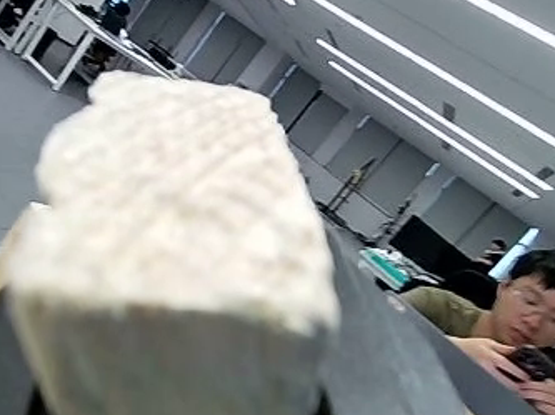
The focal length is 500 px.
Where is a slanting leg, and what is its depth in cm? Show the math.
Location: (175, 309)
Edges: (17, 324), (337, 324)
Size in pixels = 337 − 17 = 320 px
Actual size ≈ 3.5 cm
Distance = focal length × actual size ÷ size in pixels = 500 × 3.5 ÷ 320 = 5.5 cm
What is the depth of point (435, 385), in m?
0.06
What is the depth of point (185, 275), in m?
0.05
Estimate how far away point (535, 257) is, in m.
1.24
